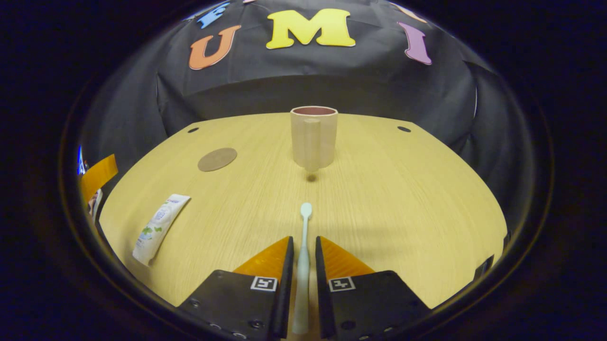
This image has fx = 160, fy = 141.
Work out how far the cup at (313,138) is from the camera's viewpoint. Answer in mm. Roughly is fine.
180 millimetres.
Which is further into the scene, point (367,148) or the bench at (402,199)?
Point (367,148).
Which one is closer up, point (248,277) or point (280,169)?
Point (248,277).
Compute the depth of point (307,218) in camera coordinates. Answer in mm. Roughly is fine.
163 millimetres.
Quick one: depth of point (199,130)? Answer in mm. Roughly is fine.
478 millimetres.
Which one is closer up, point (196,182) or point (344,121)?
Point (196,182).
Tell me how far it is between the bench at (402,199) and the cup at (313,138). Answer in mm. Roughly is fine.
160 millimetres.
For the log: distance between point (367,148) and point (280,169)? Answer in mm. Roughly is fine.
192 millimetres.
